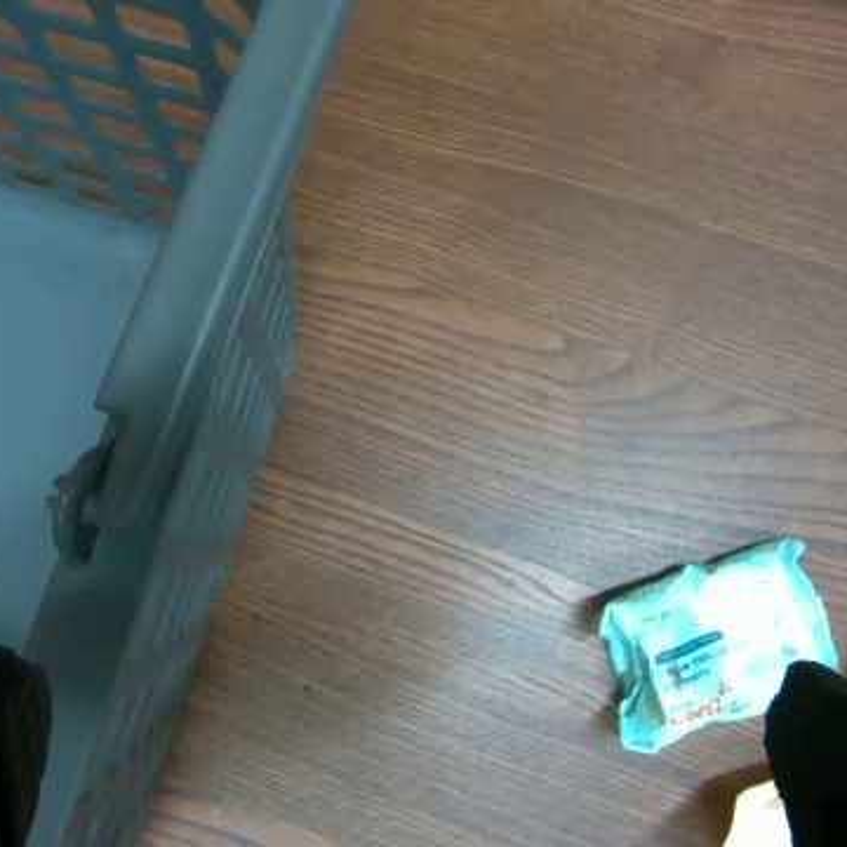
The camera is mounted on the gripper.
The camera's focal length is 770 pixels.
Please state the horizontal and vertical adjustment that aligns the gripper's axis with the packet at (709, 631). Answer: 14.9cm to the right, 17.8cm down.
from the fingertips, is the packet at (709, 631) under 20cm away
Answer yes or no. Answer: No.
